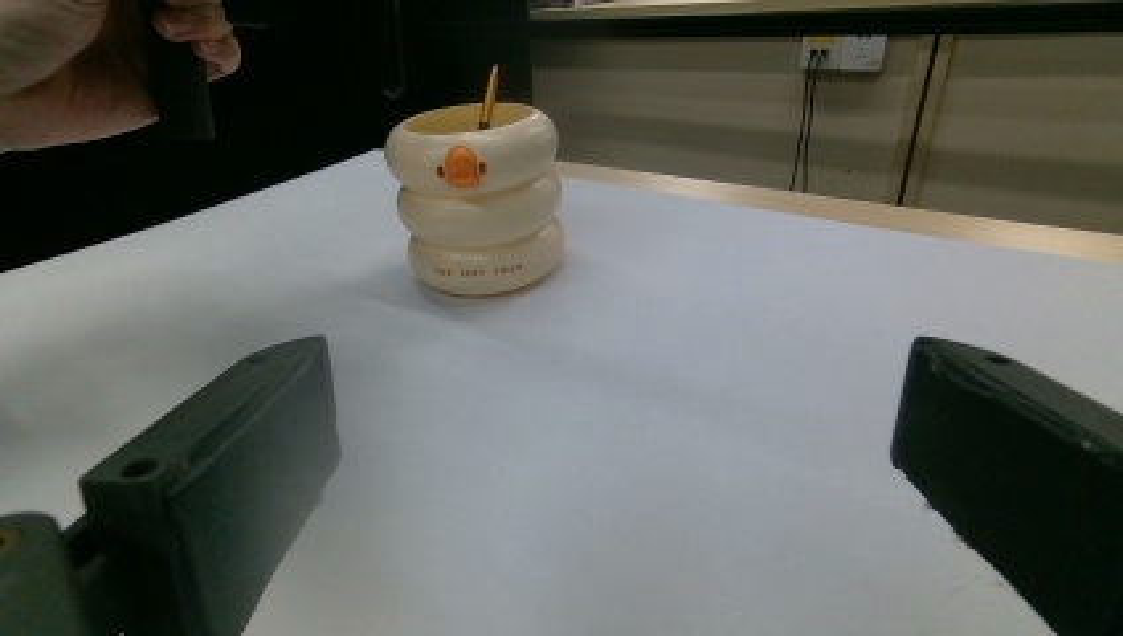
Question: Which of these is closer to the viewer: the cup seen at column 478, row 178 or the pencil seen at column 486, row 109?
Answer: Going with the cup.

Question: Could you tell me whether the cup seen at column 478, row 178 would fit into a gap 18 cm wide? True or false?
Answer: True

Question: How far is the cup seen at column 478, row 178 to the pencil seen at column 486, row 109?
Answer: Estimated: 3.4 in.

